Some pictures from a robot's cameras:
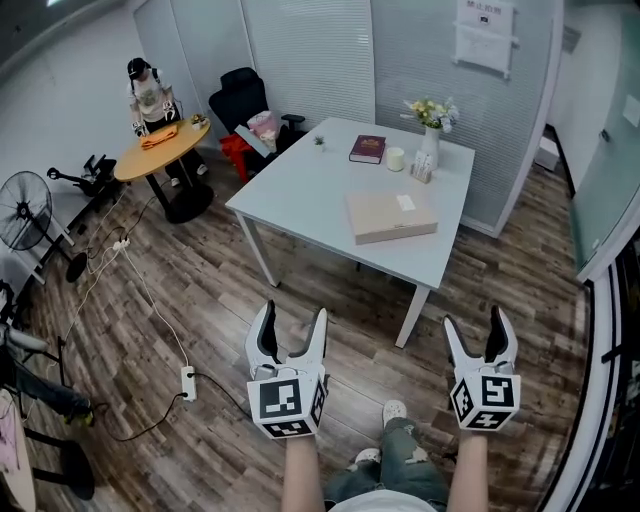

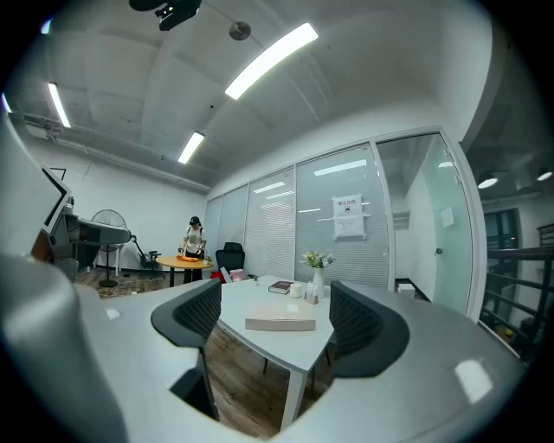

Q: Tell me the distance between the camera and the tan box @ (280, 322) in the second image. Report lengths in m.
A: 0.48
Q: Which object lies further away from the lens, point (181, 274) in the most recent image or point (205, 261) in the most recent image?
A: point (181, 274) in the most recent image
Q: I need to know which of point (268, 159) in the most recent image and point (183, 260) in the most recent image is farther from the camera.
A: point (268, 159) in the most recent image
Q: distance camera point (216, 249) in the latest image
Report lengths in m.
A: 2.96
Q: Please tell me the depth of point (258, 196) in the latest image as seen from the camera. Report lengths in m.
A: 2.30
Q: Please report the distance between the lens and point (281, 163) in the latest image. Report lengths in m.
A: 2.08
